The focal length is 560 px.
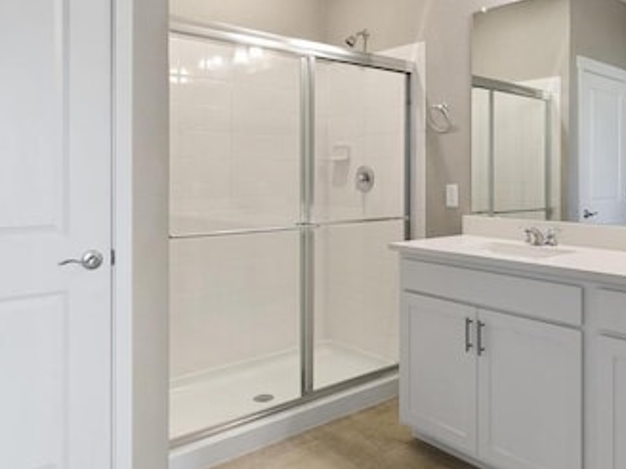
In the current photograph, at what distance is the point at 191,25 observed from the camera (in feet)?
7.53

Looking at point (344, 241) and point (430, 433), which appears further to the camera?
point (344, 241)

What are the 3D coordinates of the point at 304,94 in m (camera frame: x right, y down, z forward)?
(-0.03, -0.70, 2.80)

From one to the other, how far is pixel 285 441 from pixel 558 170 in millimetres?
1716

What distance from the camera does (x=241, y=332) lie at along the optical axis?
10.7 ft

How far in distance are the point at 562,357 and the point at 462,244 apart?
2.40 ft

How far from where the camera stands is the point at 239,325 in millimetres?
3268

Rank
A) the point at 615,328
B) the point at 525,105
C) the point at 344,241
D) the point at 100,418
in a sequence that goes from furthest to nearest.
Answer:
the point at 344,241
the point at 525,105
the point at 100,418
the point at 615,328

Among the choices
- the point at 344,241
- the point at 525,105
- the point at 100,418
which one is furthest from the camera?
the point at 344,241

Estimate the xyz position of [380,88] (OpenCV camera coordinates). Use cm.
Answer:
(39, -82, 308)

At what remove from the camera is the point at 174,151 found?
289 cm

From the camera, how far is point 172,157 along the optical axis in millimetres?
2876

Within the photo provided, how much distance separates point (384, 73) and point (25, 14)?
1803 mm

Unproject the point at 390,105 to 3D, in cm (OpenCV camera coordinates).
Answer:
(44, -73, 310)

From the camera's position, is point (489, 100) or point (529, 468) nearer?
point (529, 468)

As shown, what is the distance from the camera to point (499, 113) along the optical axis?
8.69 feet

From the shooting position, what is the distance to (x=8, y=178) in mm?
1765

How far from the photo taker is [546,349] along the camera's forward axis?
5.95ft

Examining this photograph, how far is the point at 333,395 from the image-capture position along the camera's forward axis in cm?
288

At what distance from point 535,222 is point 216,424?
1.68 metres

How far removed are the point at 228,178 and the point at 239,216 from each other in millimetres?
207

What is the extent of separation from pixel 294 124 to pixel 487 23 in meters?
1.07

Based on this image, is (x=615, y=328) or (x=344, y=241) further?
(x=344, y=241)
